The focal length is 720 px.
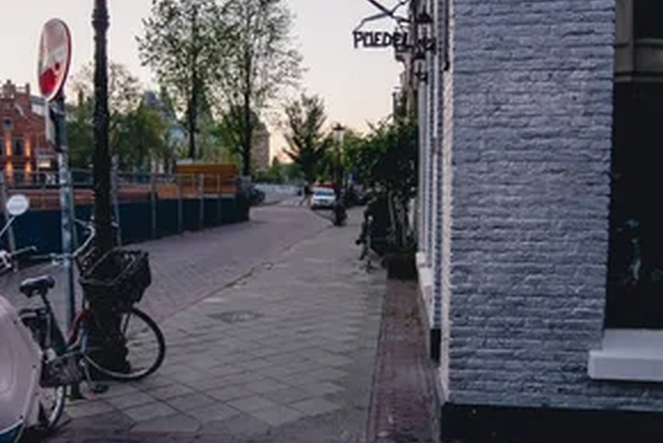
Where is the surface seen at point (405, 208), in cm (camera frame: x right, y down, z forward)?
(145, -24, 1443)

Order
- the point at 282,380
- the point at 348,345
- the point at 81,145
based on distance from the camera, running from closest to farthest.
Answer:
1. the point at 282,380
2. the point at 348,345
3. the point at 81,145

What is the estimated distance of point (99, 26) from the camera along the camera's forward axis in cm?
626

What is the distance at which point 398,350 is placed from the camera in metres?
7.56

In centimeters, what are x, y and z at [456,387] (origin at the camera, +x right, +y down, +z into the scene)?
(82, 111, 483)

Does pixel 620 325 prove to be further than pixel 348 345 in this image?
No

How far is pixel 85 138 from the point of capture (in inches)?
2315

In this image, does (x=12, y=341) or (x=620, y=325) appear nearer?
(x=12, y=341)

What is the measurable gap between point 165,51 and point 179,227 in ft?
68.6

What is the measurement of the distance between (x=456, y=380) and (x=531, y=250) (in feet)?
3.25

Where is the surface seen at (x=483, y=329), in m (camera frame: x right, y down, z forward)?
(0.99, 0.72, 4.78)

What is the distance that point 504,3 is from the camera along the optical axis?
15.3 ft

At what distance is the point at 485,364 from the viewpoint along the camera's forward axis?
4798 millimetres

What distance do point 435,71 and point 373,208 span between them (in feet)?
22.0

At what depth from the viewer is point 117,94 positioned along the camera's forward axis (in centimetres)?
5592

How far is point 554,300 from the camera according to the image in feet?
15.5

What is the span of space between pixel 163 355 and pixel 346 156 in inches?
359

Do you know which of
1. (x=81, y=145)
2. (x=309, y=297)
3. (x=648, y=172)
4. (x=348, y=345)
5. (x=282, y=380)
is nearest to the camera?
(x=648, y=172)

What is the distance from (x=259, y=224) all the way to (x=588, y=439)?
24241 mm

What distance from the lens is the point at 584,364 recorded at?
15.5ft

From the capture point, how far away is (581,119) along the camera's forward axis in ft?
15.2

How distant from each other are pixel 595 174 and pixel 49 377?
375 cm
